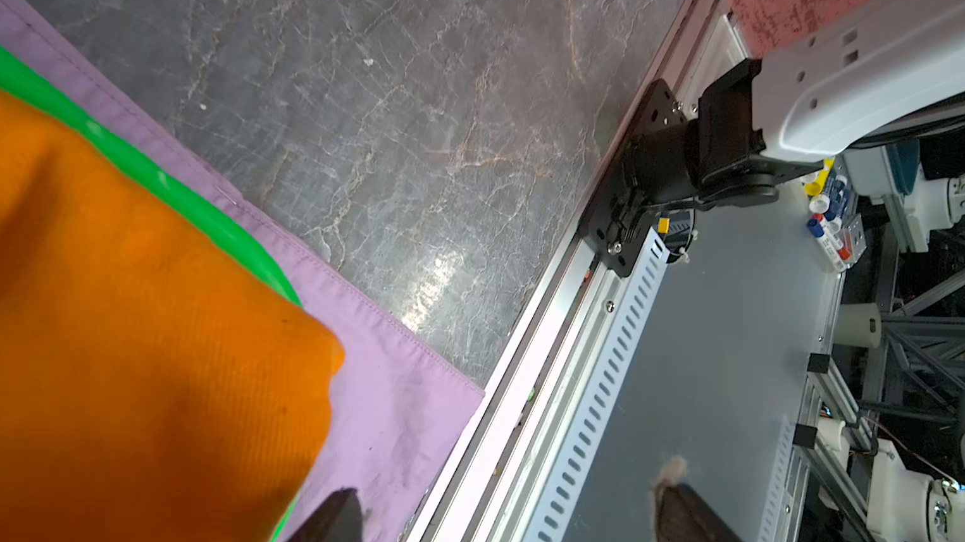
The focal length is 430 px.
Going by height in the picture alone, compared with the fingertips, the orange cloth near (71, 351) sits higher.
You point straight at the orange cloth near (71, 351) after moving 9.1 centimetres to the left and 3.4 centimetres up.
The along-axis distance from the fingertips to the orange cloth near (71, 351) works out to 0.8 centimetres.
